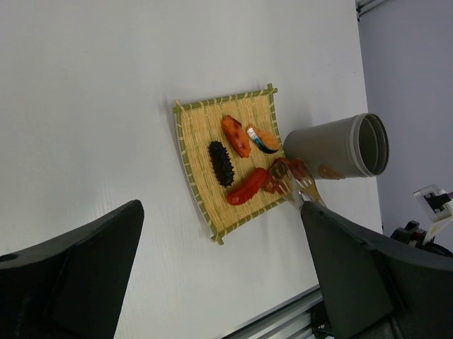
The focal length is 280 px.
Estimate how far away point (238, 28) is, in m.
0.50
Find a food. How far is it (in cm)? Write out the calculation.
Location: (238, 138)
Edge pixels: (226, 117), (248, 156)
Size in the image = sqrt((248 - 226)^2 + (156 - 117)^2) = 45 px
Actual size: about 7.5 cm
Depth = focal length * actual size / size in the image = 280 * 7.5 / 45 = 46.7 cm
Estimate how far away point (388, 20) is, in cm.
75.8
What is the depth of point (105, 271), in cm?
10.2
